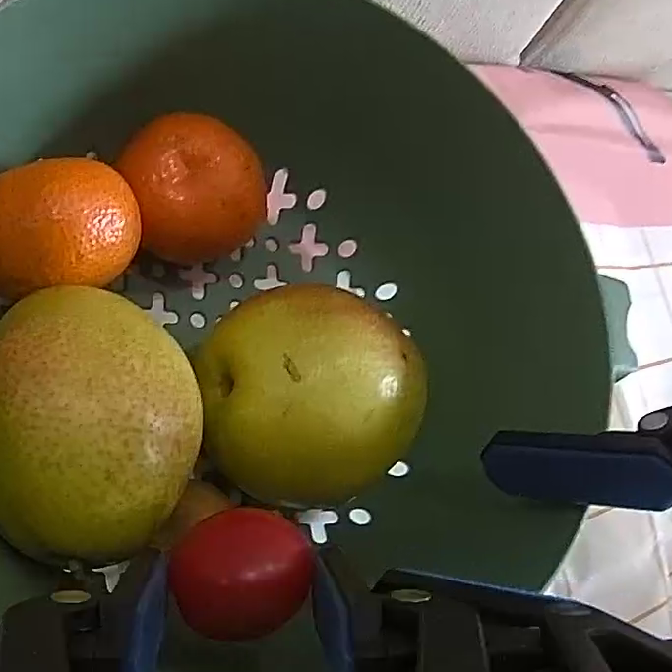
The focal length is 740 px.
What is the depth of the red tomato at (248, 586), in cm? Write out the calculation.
Actual size ≈ 2.7 cm
Edges: (212, 515), (271, 632)
Size in pixels = √((271 − 212)² + (632 − 515)²) = 131 px
Distance = focal length × actual size / size in pixels = 740 × 2.7 / 131 = 15.3 cm
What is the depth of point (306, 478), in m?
0.19
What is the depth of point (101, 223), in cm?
18.5
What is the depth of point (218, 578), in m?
0.14
